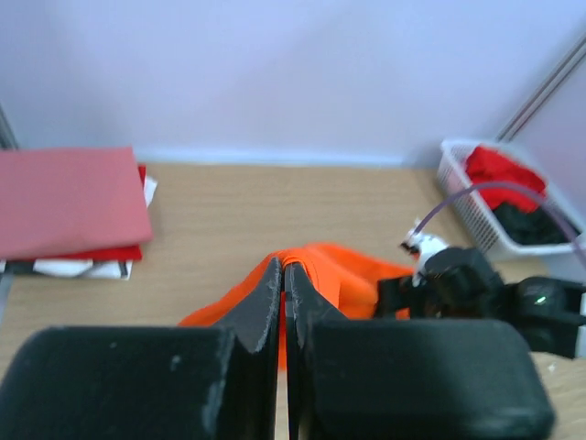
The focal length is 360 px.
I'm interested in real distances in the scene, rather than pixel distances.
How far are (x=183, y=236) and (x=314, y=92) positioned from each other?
404mm

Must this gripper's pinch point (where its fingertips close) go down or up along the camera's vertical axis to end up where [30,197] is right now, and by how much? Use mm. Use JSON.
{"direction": "up", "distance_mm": 56}

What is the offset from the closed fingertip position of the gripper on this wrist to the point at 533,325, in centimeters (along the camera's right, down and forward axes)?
(26.1, 9.4, 23.4)

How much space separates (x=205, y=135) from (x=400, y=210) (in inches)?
19.15

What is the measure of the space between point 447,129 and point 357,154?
24.5 cm

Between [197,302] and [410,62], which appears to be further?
[410,62]

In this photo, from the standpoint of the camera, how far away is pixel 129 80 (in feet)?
2.17

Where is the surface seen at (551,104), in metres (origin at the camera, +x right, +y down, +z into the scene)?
(0.643, -0.294, 0.887)

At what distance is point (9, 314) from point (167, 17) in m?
0.53

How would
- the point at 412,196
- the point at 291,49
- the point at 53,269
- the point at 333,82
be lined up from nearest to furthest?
the point at 53,269 < the point at 291,49 < the point at 333,82 < the point at 412,196

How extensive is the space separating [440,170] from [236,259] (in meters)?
0.59

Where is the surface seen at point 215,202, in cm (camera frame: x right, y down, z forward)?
(-16.3, -4.1, 75.0)

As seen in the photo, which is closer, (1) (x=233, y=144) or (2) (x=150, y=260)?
(2) (x=150, y=260)

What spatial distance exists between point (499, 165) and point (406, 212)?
0.818 ft

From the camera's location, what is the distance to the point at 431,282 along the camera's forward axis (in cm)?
44.6

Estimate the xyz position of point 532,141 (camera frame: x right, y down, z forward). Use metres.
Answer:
(0.630, -0.212, 0.940)

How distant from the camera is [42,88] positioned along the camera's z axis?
63.9 cm

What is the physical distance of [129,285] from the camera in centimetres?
59.7

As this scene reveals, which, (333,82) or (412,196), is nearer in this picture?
(333,82)

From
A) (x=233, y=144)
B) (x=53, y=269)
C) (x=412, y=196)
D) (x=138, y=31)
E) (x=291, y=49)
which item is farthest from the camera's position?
(x=412, y=196)

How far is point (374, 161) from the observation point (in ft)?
3.15

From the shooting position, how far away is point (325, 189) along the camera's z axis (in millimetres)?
851

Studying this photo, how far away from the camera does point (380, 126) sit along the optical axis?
883 mm

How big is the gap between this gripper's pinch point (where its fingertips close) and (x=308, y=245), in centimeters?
58.9

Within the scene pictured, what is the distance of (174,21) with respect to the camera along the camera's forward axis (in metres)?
0.60

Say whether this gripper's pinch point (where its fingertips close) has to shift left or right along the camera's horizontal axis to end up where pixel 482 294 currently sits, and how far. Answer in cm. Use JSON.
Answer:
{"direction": "right", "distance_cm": 22.5}

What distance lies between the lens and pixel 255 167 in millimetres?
843
